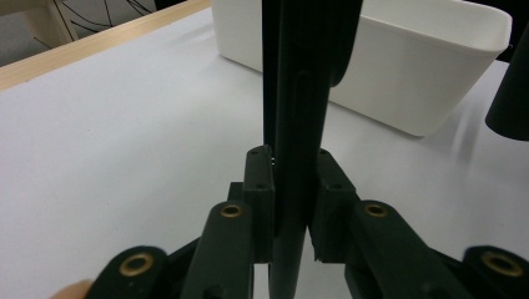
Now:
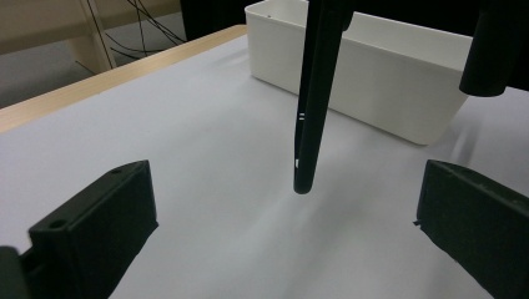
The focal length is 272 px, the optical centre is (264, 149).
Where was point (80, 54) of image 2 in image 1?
[37, 29]
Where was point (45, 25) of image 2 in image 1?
out of view
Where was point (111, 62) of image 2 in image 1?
[73, 38]
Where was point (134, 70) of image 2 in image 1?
[79, 50]
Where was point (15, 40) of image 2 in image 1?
out of view
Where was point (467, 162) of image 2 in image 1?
[469, 155]
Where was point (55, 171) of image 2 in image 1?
out of view
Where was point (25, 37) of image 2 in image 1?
out of view
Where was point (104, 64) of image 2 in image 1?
[65, 39]
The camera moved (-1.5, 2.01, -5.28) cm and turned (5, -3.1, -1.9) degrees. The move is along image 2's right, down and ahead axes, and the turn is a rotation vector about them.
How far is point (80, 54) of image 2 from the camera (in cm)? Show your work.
Match in image 1: (37, 29)
Lens distortion: small
Without the rotation = (37, 29) rotated by (-5, 3.1, 1.9) degrees = (71, 54)
Disparity in x = 71 − 80 = -9 px, too small to triangulate
Depth by eye ≈ 171.4 cm
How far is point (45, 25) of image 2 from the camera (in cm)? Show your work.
Match in image 1: out of view, so can't triangulate
Depth by eye ≈ 127.4 cm
